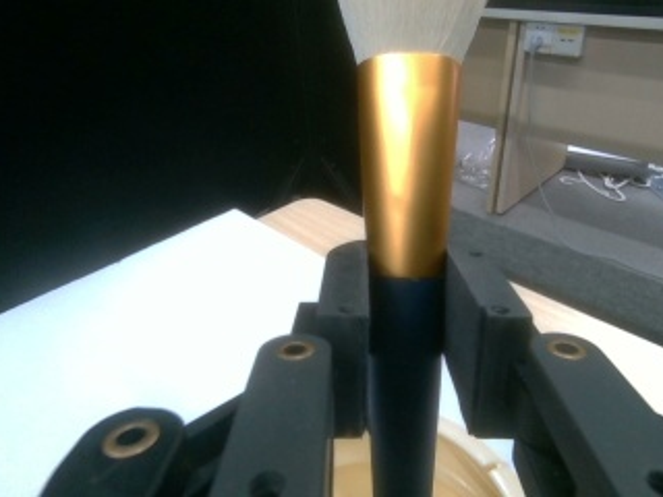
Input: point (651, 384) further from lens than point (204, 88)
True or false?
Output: false
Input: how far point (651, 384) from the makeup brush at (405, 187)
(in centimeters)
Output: 28.9
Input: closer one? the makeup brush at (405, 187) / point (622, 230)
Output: makeup brush at (405, 187)
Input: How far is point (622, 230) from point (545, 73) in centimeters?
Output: 68.0
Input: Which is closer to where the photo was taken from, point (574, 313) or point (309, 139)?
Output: point (574, 313)
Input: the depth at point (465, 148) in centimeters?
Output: 221.8
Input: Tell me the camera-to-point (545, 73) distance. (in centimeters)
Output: 137.6
